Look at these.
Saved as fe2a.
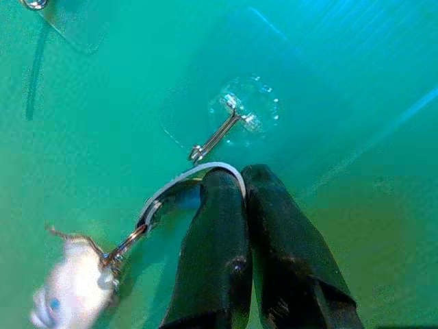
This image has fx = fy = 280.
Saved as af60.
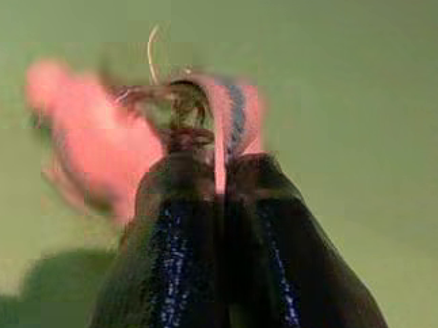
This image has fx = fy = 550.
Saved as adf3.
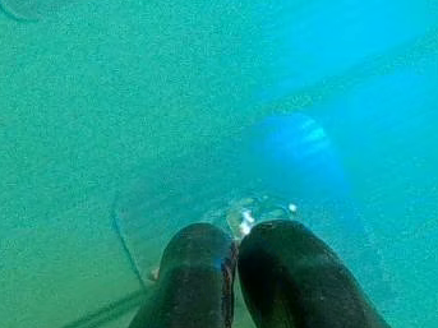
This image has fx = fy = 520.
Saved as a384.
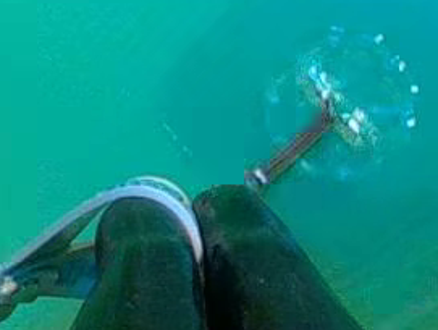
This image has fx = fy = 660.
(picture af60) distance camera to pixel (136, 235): 7.3cm.
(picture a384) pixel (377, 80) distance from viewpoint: 12.4cm.
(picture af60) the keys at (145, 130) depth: 14.4cm.
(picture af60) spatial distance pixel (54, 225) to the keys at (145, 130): 3.4cm.
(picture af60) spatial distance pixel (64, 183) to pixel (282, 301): 9.4cm.
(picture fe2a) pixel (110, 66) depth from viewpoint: 11.1cm.
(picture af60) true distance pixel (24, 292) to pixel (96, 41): 8.7cm.
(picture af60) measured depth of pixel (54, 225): 13.9cm.
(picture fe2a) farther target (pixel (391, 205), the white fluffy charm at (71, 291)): The white fluffy charm at (71, 291).
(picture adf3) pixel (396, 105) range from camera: 12.7cm.
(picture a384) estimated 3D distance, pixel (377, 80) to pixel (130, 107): 4.9cm.
